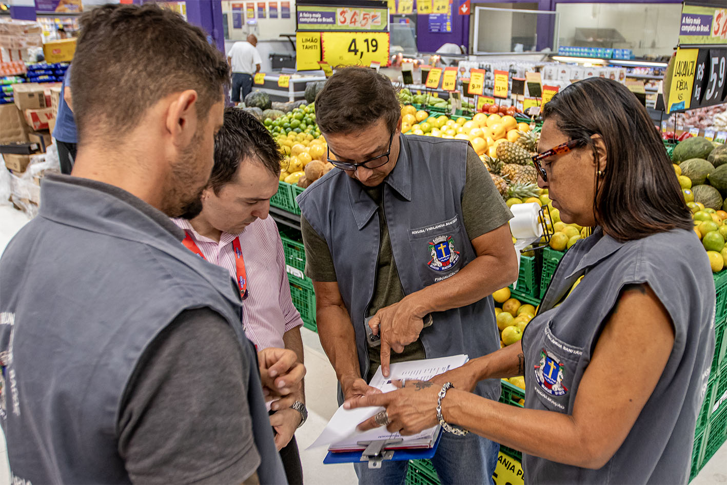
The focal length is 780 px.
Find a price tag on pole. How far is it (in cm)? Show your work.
Pixel: (355, 48)
Endpoints: (320, 47), (388, 49)
Apparent span = √((388 - 320)² + (49 - 47)²) = 68 px
Real span ≈ 34.2 cm
Depth = focal length × real span / apparent span = 780 × 34.2 / 68 = 392.3 cm
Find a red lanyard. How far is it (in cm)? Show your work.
Pixel: (237, 261)
Endpoints: (184, 233), (247, 276)
Apparent span = √((247 - 184)² + (276 - 233)²) = 76 px
Real span ≈ 15.8 cm
Depth = focal length × real span / apparent span = 780 × 15.8 / 76 = 162.2 cm
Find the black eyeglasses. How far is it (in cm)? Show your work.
Pixel: (366, 163)
Endpoints: (329, 161), (390, 153)
Apparent span = √((390 - 329)² + (161 - 153)²) = 62 px
Real span ≈ 13.5 cm
Depth = focal length × real span / apparent span = 780 × 13.5 / 62 = 169.8 cm
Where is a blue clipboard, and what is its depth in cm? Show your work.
Pixel: (394, 459)
Endpoints: (322, 460), (436, 450)
Apparent span = √((436 - 322)² + (460 - 450)²) = 114 px
Real span ≈ 22.0 cm
Depth = focal length × real span / apparent span = 780 × 22.0 / 114 = 150.5 cm
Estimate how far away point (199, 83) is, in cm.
110.5
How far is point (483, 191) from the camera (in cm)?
174.8
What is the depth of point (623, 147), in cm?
131.4
